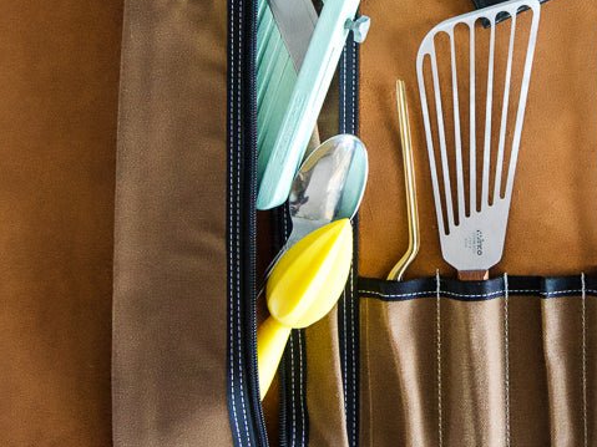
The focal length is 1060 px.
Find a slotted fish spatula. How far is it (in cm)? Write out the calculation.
Position in the image: (476, 125)
Edge pixels: (465, 277), (486, 8)
Size in the image = √((486 − 465)² + (277 − 8)²) = 270 px
True size ≈ 16.2 cm
Distance = focal length × true size ÷ size in the image = 1060 × 16.2 ÷ 270 = 63.6 cm
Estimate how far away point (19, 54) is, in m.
0.63
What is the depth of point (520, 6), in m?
0.63
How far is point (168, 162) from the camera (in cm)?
59.8
